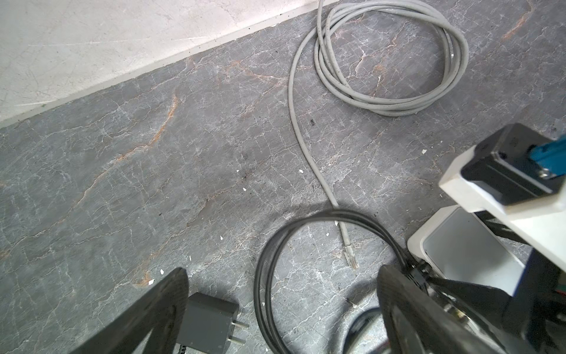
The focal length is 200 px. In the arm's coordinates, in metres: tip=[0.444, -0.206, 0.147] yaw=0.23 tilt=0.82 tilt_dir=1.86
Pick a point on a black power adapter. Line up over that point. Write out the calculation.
Black power adapter: at (209, 323)
Going straight down, the gripper lands at: (288, 262)
Offset right in the image ≈ -0.074 m
Offset up in the image ≈ -0.047 m
Image right, in the arm's axes = (cos(yaw), sin(yaw)) = (cos(0.23), sin(0.23)) = (0.974, 0.228)
Image up, in the arm's axes = (-sin(yaw), cos(yaw)) = (-0.228, 0.974)
Move = offset right * image right + offset up * image up = -0.074 * (0.974, 0.228) + (-0.047) * (-0.228, 0.974) = (-0.061, -0.063) m
Target = tip + move = (0.444, -0.206) + (-0.061, -0.063) = (0.383, -0.269) m
Length of the move = sqrt((-0.061)^2 + (-0.063)^2) = 0.088 m
Lined up before the move (within 0.02 m)? 0.088 >= 0.02, so no
